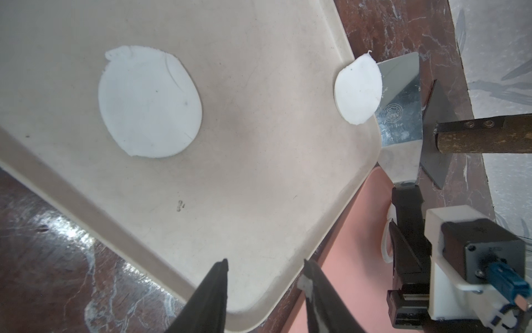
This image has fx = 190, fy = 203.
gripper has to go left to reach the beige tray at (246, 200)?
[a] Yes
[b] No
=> a
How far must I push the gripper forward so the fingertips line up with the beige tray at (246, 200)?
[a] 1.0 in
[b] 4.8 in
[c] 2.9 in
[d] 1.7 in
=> c
